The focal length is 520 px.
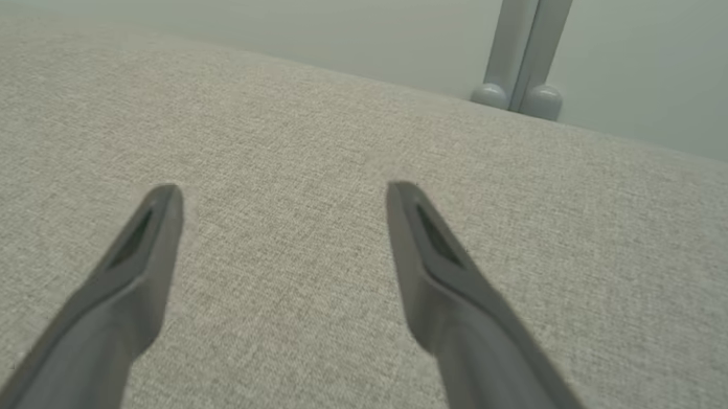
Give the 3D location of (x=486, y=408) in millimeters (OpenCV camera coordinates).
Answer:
(15, 26, 72)

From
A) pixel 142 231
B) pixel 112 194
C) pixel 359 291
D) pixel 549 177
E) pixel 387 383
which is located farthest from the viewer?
pixel 549 177

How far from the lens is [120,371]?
0.235 ft

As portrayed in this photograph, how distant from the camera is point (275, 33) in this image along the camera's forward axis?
0.65 meters

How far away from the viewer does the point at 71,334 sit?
0.07m

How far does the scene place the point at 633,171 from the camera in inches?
10.67

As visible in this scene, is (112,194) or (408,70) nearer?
(112,194)

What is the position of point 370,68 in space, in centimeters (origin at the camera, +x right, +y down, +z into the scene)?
(1.0, -16.7, 63.6)

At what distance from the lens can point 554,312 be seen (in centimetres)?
18.6

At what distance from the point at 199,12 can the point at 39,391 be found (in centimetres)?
69.2

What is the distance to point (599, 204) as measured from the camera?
24.1 centimetres

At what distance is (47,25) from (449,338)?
418 millimetres

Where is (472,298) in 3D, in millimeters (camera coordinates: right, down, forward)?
(16, 14, 82)

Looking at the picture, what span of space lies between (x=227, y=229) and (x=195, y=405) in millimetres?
70

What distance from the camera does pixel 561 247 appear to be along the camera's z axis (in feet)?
0.70

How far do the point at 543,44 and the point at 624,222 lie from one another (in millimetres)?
393

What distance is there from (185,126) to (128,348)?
19.7 cm

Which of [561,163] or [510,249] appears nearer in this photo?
[510,249]

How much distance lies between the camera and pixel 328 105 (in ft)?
0.96

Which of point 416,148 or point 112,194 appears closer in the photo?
point 112,194

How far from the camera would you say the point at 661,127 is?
1.934ft

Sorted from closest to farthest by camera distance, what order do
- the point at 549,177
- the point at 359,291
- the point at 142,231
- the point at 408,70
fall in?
the point at 142,231 → the point at 359,291 → the point at 549,177 → the point at 408,70

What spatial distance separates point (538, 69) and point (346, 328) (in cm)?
50.2
